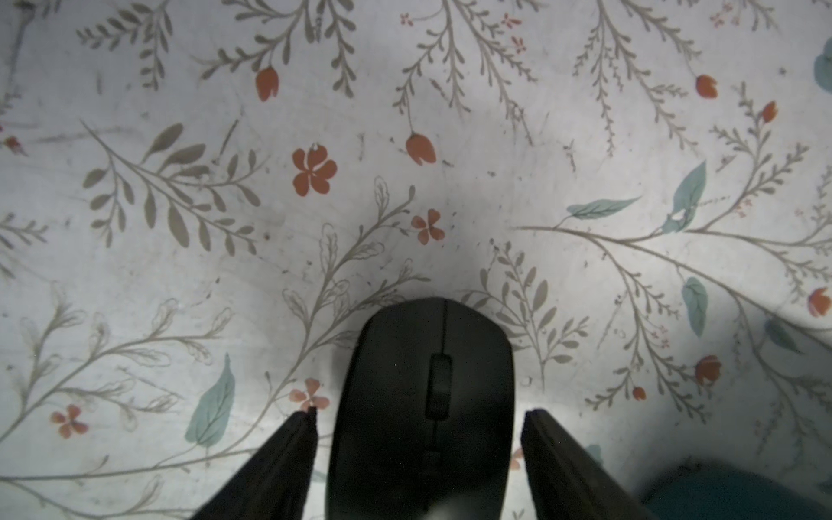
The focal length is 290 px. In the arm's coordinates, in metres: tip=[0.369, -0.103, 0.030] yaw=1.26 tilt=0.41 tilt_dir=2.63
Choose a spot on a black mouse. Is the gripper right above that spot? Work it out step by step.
Black mouse: at (424, 405)
Going straight down, the gripper lands at: (416, 424)
Gap right in the picture ≈ 0.002 m
Gap up in the picture ≈ 0.010 m
Picture right, in the arm's axes = (cos(yaw), sin(yaw)) = (cos(1.26), sin(1.26)) = (0.306, 0.952)
Picture up, in the arm's axes = (-sin(yaw), cos(yaw)) = (-0.952, 0.306)
Move = gap right · picture right + gap up · picture up = 0.002 · (0.306, 0.952) + 0.010 · (-0.952, 0.306) = (-0.009, 0.005) m
New position = tip + move = (0.369, -0.103) + (-0.009, 0.005) = (0.360, -0.098) m
Length of the move = √((-0.009)² + 0.005²) = 0.010 m
Lined up (within 0.02 m)? 0.010 < 0.02, so yes
